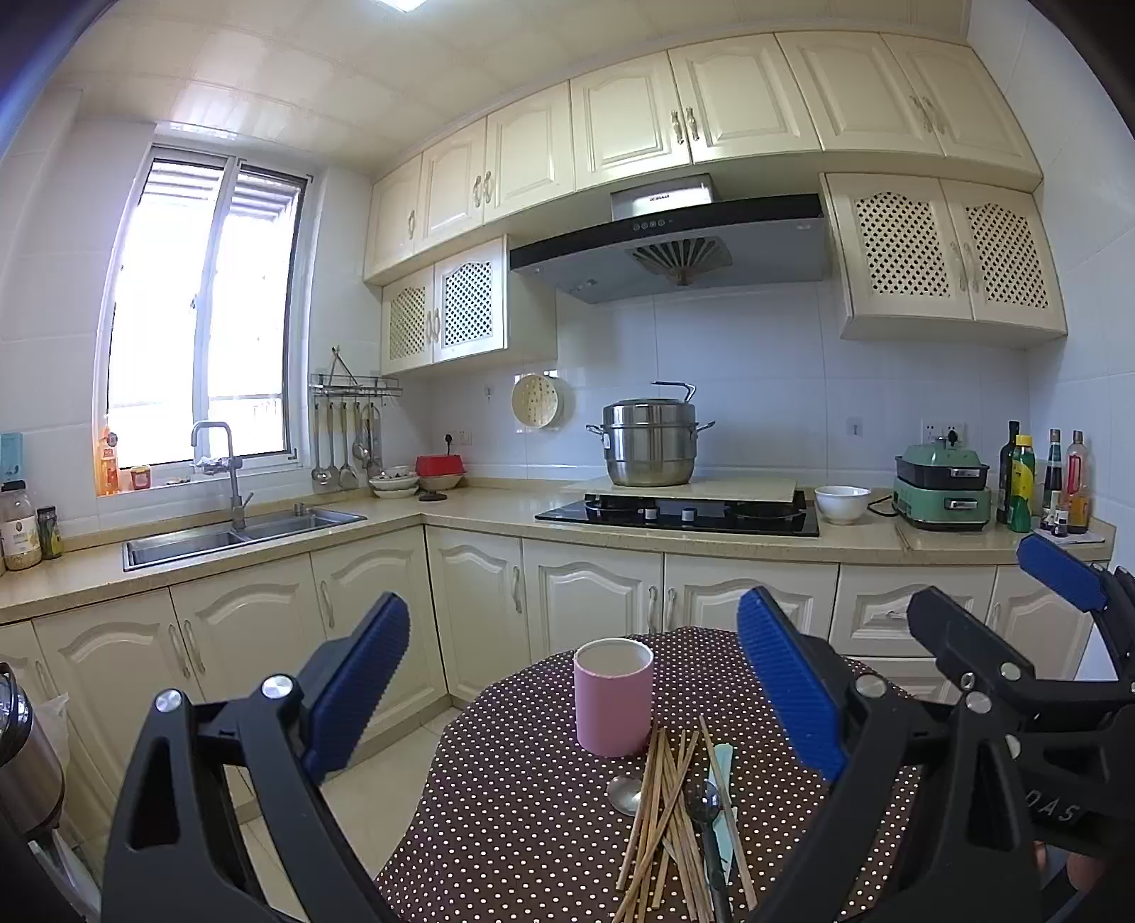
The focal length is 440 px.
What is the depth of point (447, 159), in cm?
135.2
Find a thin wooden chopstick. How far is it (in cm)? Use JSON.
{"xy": [675, 793], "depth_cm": 29.4}
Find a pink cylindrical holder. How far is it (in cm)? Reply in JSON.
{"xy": [601, 694], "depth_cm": 37.1}
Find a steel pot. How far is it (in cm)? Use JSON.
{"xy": [648, 437], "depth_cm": 117.2}
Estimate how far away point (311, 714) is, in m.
0.066
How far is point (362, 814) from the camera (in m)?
0.828
